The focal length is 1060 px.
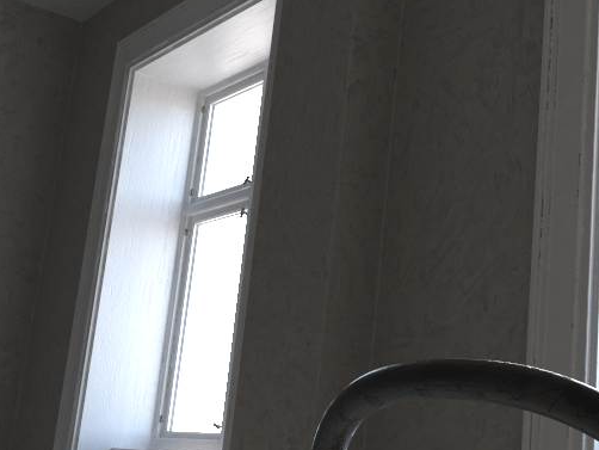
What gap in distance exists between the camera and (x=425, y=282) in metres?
3.17

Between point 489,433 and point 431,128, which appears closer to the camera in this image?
point 489,433

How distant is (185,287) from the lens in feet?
17.6

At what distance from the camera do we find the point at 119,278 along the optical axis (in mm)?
5246

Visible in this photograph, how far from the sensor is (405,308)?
10.6 ft

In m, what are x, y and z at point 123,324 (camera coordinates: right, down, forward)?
(-0.85, 0.48, 5.22)

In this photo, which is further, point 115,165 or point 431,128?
point 115,165

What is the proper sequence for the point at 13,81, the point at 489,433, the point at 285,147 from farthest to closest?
the point at 13,81, the point at 285,147, the point at 489,433

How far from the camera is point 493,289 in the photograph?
2.92 m

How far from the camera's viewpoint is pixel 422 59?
3426 mm

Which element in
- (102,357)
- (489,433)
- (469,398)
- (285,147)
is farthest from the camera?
(102,357)

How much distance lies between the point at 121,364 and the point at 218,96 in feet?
4.74

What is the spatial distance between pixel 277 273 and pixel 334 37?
810 millimetres

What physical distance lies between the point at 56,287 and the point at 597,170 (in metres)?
3.67

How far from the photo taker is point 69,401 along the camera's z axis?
16.8 ft

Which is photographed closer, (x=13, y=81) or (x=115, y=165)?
(x=115, y=165)

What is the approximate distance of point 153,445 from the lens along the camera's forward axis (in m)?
5.20

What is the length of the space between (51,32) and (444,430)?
4046 mm

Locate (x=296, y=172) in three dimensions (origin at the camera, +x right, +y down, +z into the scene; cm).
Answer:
(-1, -18, 354)

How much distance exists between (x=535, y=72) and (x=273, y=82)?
1135 millimetres

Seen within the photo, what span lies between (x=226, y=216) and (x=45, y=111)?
149cm

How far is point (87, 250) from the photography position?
5.36 meters

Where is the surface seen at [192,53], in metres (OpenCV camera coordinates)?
(-0.51, -0.82, 5.11)
